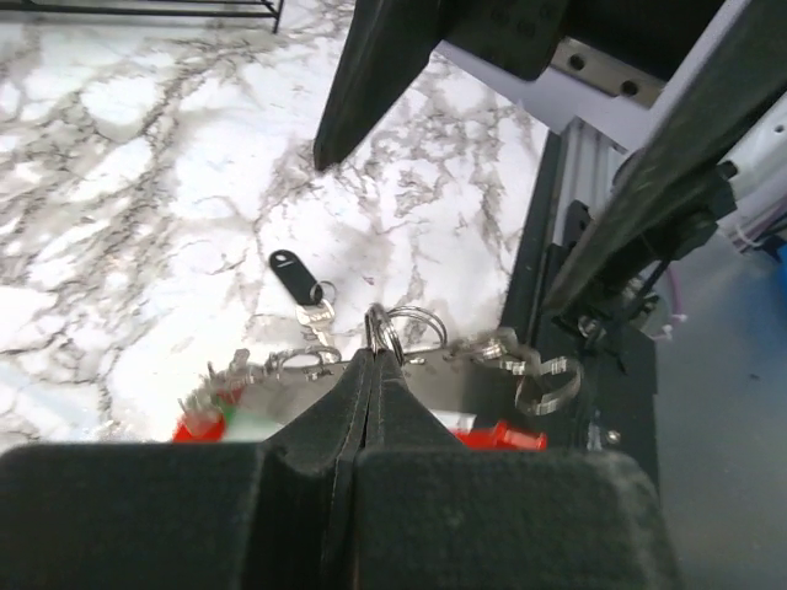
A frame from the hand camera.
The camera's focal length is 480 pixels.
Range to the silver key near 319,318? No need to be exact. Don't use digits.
Thirty-two centimetres

